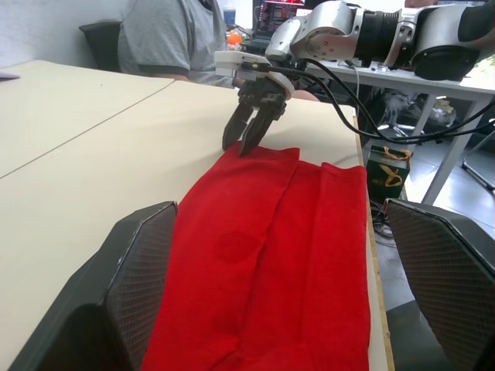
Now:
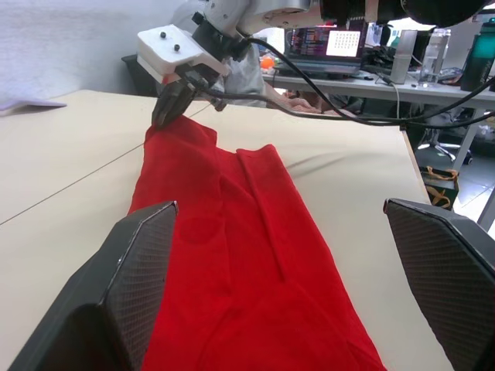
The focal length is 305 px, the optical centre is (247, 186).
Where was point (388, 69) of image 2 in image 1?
hidden
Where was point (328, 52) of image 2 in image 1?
hidden
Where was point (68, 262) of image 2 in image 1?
[33, 240]
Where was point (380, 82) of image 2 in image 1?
[342, 64]
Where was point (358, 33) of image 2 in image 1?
hidden
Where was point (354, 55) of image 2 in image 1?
hidden
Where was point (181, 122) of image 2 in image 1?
moved
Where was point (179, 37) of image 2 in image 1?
moved
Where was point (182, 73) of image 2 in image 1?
moved
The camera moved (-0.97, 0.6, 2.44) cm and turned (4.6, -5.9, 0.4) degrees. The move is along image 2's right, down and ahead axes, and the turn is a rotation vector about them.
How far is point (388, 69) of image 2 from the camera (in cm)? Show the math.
In image 1: hidden, so can't triangulate
Depth by eye: about 104.0 cm
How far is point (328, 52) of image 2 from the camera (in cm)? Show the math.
In image 1: hidden, so can't triangulate
Depth by eye: about 104.4 cm
